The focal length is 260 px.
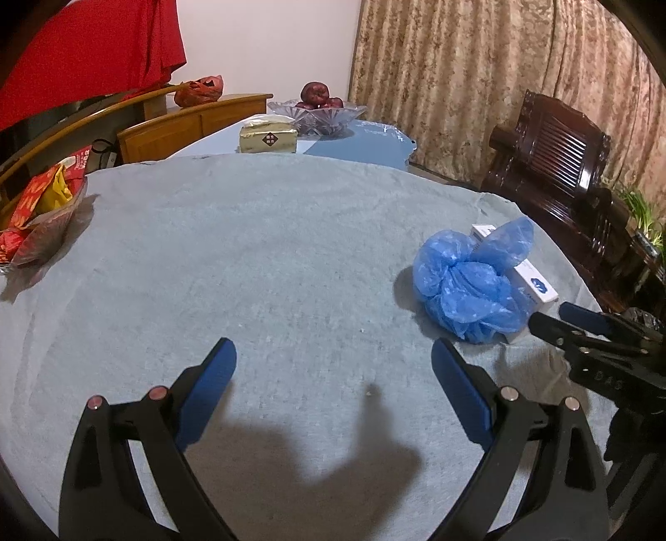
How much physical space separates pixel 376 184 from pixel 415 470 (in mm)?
377

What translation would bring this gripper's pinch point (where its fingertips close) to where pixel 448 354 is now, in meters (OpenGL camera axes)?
(0.048, 0.000, 0.033)

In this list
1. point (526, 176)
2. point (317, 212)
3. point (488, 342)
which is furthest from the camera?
point (526, 176)

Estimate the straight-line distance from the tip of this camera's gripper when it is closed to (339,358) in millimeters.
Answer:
50

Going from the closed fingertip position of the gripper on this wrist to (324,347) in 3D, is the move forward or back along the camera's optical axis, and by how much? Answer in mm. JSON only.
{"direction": "forward", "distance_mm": 49}

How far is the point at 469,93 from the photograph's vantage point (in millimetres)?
1426

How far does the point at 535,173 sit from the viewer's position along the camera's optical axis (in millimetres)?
1201

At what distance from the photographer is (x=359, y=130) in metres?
0.72

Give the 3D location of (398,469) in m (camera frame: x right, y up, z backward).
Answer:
(0.039, -0.118, -0.118)

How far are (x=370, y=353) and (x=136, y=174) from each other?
1.925 feet

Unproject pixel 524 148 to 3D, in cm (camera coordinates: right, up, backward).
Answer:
(125.2, 82.4, -118.7)

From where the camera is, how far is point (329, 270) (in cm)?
23.8

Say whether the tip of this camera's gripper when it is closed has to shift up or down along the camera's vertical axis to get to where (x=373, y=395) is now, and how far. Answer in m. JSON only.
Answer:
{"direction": "down", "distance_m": 0.046}

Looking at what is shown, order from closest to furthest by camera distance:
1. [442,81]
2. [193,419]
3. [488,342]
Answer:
[193,419] < [488,342] < [442,81]

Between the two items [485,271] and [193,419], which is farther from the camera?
[485,271]

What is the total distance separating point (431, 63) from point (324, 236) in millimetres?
2192

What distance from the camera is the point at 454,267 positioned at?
0.18m

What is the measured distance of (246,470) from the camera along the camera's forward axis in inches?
4.35

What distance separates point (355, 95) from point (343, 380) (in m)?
2.60

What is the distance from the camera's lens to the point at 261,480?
10.8 cm

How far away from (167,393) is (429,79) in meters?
2.35

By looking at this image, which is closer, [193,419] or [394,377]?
[193,419]

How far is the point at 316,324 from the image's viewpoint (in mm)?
194

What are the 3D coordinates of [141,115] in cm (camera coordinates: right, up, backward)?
(-84.3, 68.9, -71.4)

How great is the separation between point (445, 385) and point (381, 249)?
186 millimetres

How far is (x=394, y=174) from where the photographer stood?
1.382ft

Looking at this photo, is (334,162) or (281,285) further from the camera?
(334,162)
